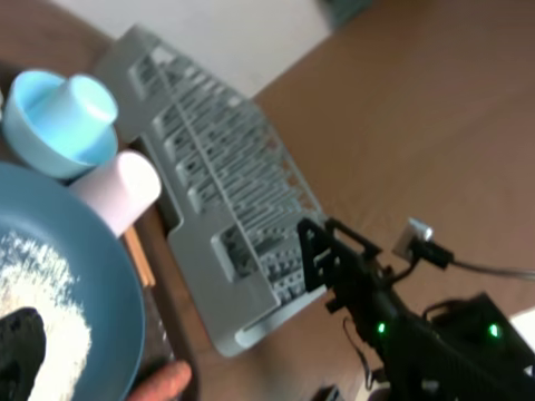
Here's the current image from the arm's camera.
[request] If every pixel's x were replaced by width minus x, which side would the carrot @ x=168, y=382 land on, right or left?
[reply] Right.
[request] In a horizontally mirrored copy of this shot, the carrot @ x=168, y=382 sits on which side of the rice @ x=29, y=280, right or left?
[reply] Left.
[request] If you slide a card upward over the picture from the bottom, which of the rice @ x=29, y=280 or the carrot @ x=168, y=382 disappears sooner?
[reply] The carrot.
